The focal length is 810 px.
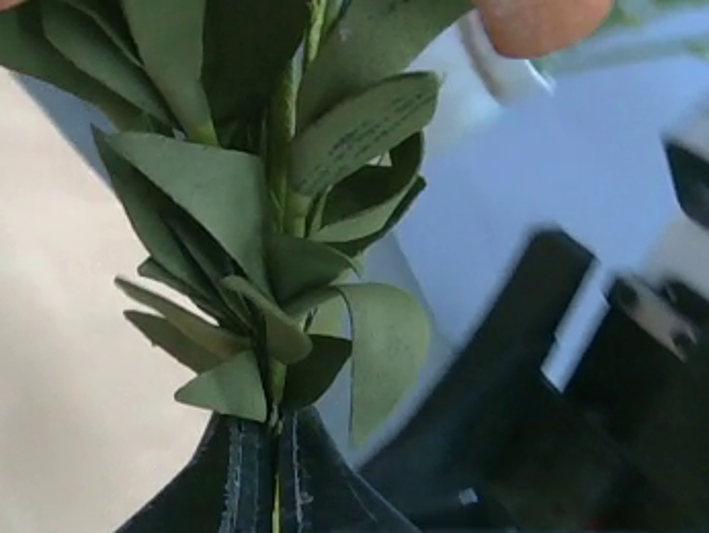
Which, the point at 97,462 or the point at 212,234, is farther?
the point at 97,462

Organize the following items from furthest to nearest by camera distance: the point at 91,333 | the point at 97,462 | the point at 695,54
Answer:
1. the point at 695,54
2. the point at 91,333
3. the point at 97,462

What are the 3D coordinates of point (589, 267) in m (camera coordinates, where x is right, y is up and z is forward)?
(0.071, -0.001, 0.252)

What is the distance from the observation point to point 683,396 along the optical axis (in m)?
0.222

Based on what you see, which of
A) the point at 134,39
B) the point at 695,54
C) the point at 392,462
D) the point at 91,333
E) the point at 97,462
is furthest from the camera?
the point at 695,54

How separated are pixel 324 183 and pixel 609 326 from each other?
0.160m

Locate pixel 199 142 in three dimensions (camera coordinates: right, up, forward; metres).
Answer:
(-0.024, 0.019, 0.126)

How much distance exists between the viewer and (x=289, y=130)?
5.06 inches

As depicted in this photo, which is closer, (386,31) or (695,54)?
(386,31)

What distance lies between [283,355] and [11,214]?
13.12 inches

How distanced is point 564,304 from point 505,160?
0.567 meters

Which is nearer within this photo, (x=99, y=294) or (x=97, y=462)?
(x=97, y=462)

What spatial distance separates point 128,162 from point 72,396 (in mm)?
318

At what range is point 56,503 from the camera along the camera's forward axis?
0.369 m

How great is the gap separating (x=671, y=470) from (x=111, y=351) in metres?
0.309

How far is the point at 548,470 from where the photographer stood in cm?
26.5

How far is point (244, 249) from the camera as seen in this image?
12.4 centimetres

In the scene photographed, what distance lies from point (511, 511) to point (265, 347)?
17.6 centimetres

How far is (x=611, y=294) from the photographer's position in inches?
10.28

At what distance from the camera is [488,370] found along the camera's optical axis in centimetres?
25.4

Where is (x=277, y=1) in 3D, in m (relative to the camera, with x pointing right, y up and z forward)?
(-0.011, 0.039, 0.119)

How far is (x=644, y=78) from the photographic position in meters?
0.749

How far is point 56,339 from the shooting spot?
1.335 feet
